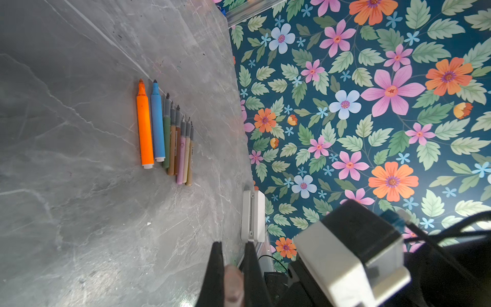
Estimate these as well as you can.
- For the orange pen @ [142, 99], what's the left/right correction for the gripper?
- left by 13.1 cm
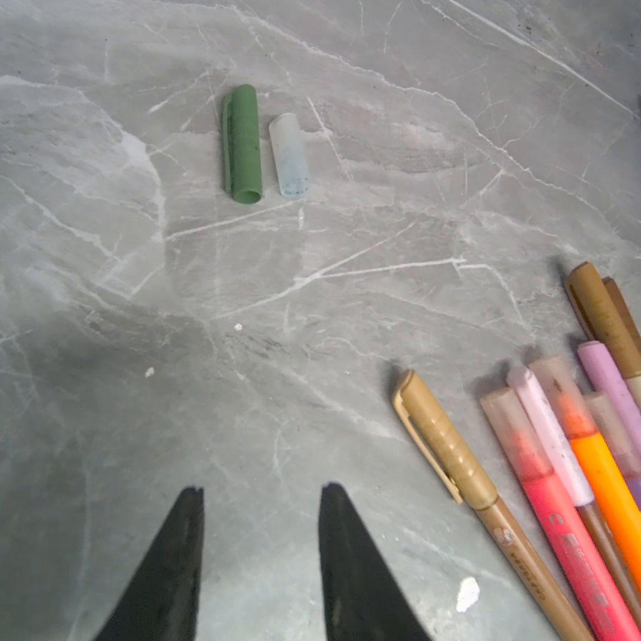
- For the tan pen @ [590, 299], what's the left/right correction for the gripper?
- right by 17.9 cm
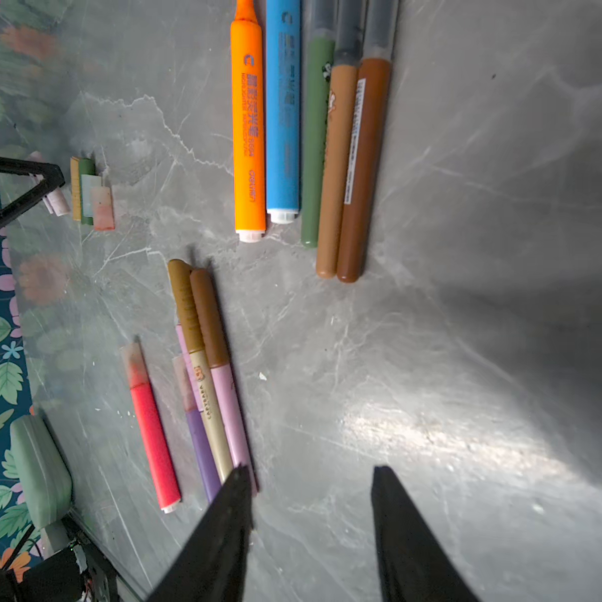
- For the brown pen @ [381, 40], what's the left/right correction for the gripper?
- right by 2.9 cm
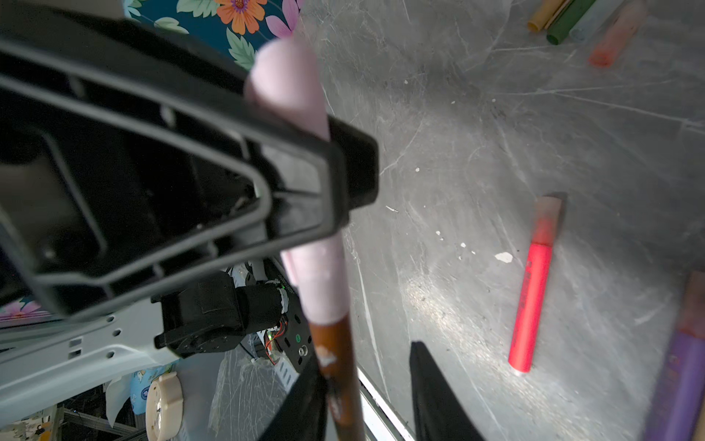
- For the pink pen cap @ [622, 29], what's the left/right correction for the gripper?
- right by 19.1 cm
